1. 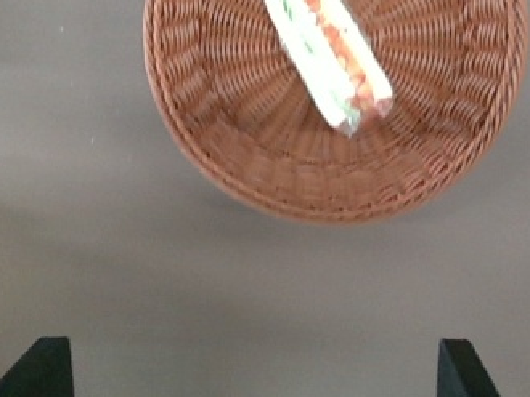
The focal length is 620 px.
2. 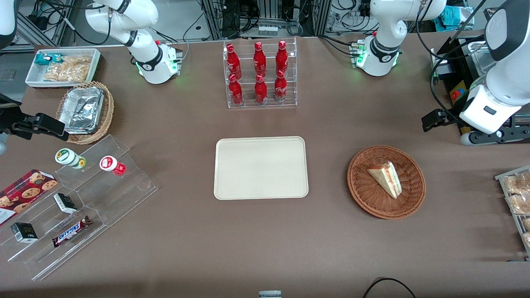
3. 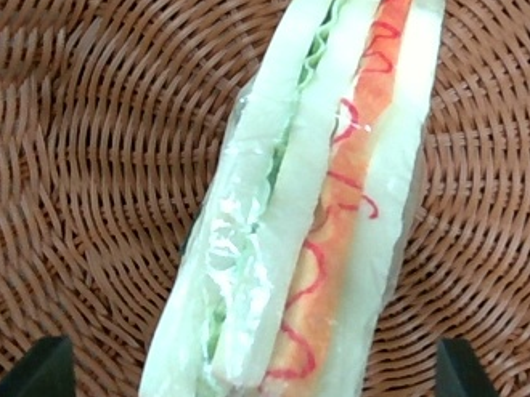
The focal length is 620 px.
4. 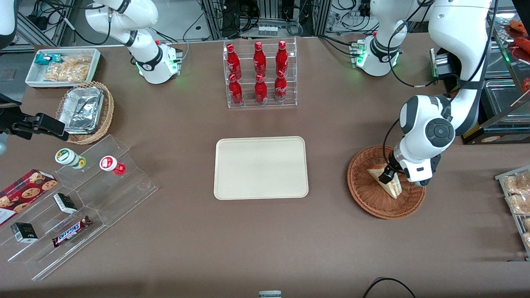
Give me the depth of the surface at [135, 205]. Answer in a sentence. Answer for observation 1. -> Its depth is about 23.0 inches.
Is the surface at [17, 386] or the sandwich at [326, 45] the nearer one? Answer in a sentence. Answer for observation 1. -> The nearer one is the surface at [17, 386].
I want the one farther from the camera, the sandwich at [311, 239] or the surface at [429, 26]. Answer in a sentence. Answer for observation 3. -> The more distant is the surface at [429, 26].
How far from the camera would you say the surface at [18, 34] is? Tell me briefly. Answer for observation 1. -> Somewhere near 21.3 inches.
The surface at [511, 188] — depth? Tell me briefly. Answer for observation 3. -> Depth: 9.1 inches.
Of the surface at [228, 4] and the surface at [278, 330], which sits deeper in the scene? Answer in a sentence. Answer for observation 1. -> The farther one is the surface at [278, 330].
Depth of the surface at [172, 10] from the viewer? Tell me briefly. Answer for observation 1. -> Close to 19.0 inches.
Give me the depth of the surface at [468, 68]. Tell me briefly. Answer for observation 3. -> 8.7 inches from the camera.
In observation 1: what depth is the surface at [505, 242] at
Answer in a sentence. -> Its depth is about 22.2 inches.
